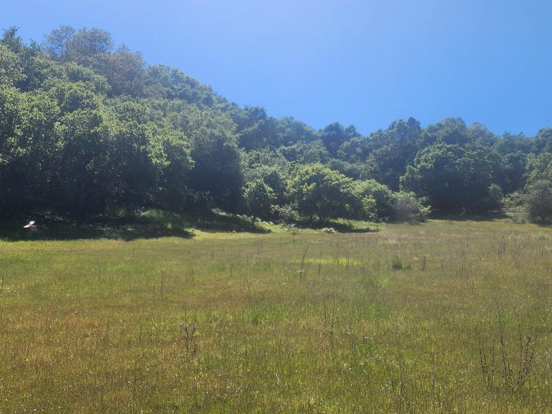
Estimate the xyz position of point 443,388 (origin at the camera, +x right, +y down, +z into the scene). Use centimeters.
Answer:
(263, 285, 612)

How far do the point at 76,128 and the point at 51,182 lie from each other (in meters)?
6.04

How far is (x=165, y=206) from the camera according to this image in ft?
177

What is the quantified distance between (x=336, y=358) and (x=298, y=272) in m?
10.6

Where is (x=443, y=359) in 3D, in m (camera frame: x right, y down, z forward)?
(3.15, 2.88, 7.40)

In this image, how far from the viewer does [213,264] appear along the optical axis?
20746mm

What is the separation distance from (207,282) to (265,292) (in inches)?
109

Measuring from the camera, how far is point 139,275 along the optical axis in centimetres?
1688

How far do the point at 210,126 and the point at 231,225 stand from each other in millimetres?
22664

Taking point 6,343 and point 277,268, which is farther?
point 277,268

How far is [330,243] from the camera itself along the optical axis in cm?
3387

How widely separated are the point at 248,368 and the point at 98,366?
2.60 meters

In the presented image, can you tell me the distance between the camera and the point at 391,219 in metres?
74.3

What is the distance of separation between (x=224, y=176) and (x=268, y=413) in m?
57.5

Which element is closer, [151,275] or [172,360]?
[172,360]

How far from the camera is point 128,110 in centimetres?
5986

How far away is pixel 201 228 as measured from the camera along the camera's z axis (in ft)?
159

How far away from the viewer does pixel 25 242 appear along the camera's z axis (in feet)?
97.0

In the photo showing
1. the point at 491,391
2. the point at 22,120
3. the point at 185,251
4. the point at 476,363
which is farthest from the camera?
the point at 22,120

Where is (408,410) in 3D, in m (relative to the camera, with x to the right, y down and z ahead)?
(1.85, 2.83, 5.47)

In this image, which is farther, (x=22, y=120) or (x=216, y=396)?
(x=22, y=120)

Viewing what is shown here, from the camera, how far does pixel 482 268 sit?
18393 millimetres

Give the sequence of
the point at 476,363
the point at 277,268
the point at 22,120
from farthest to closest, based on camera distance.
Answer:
the point at 22,120 → the point at 277,268 → the point at 476,363
